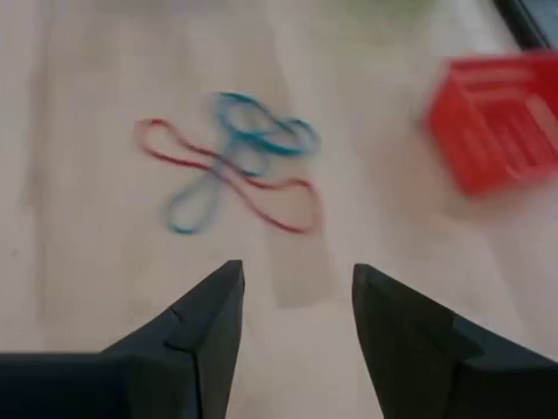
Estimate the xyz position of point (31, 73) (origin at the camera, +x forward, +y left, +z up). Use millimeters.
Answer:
(269, 182, 100)

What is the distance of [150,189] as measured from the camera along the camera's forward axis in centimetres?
25.7

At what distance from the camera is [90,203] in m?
0.242

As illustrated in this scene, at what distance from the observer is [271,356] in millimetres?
232

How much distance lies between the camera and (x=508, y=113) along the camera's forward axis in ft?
1.268

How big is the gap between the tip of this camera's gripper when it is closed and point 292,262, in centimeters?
15.4

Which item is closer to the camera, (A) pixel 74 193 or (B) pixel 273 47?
(A) pixel 74 193

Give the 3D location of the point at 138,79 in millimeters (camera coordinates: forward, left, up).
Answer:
(292, 111, 102)

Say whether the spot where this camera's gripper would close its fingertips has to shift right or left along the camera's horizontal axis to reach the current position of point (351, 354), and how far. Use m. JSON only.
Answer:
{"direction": "right", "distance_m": 0.041}

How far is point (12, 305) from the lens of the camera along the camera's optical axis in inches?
8.11

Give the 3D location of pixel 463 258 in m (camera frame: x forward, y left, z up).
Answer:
(0.301, -0.145, -0.039)

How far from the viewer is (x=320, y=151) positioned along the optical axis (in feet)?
1.011

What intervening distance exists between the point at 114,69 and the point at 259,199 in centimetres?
15.5

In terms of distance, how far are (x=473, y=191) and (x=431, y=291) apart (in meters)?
0.095

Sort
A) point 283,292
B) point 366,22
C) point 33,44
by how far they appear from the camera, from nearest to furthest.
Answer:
1. point 283,292
2. point 33,44
3. point 366,22

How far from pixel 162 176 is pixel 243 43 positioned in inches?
6.06

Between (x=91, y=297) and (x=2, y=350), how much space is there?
1.98 inches

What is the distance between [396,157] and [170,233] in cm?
20.0

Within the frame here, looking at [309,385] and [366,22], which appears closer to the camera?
[309,385]

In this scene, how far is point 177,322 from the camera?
0.219 feet

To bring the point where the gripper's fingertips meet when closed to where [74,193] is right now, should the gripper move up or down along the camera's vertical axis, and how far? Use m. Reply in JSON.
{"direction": "up", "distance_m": 0.029}

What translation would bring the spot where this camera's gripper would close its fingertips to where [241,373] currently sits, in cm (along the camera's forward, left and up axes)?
(11.4, 2.9, -7.9)

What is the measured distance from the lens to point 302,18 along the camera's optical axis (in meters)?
0.372

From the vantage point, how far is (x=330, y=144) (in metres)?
0.314

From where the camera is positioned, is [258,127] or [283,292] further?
[258,127]

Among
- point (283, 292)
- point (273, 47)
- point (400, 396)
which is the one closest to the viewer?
point (400, 396)

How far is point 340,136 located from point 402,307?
25.8 centimetres
